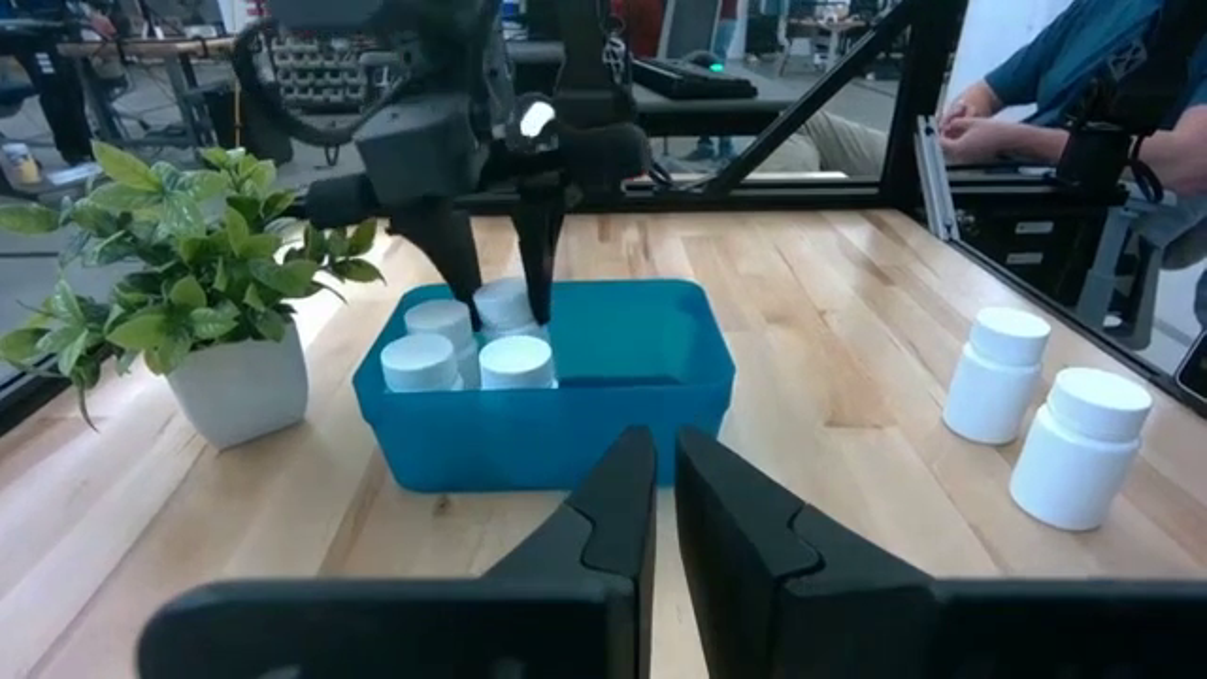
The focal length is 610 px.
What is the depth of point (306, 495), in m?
0.33
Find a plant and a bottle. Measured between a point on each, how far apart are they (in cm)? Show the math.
Plant: pixel (208, 291), depth: about 30.0 cm
Bottle: pixel (994, 378), depth: about 33.8 cm
Gap across the image: about 41.6 cm
Depth gap = 33.8 - 30.0 = 3.8 cm
Distance = sqrt(gap across the image^2 + depth gap^2) = sqrt(41.6^2 + 3.8^2) = 41.8 cm
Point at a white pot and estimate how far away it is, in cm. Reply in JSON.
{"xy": [240, 385], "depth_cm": 33.6}
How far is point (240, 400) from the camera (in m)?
0.34
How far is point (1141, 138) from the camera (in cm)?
76.9
